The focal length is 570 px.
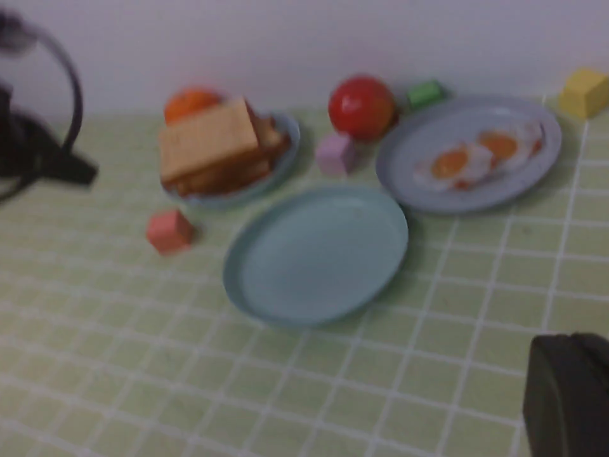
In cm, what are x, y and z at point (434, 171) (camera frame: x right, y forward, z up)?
(13.3, 58.5, 5.9)

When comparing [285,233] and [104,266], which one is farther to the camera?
[104,266]

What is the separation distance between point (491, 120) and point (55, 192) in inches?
24.20

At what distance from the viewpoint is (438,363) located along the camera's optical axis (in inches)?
17.27

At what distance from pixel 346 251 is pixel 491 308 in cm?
15.5

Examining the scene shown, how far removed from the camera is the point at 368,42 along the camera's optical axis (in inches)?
26.24

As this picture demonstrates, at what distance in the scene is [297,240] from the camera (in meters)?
0.591

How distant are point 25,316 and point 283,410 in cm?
36.9

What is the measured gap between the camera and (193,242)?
0.656 meters

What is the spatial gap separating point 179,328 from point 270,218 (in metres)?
0.146

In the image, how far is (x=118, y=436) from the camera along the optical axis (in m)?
0.501

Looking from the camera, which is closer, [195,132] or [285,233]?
[285,233]

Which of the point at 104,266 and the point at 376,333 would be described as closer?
the point at 376,333

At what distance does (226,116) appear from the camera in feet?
2.223

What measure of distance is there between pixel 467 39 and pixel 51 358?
547mm

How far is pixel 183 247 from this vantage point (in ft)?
2.108

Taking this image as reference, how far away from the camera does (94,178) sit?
1.516 feet

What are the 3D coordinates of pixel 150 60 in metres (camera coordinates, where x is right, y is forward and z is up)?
(-0.214, 0.825, 0.234)

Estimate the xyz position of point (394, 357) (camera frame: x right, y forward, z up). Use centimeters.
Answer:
(7.2, 45.6, -10.3)

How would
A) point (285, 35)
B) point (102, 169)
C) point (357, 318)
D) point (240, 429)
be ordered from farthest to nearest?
point (102, 169)
point (285, 35)
point (357, 318)
point (240, 429)

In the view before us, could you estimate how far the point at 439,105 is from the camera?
0.642 m

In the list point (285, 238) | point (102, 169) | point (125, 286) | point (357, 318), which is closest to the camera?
point (357, 318)

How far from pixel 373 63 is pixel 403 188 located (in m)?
0.183
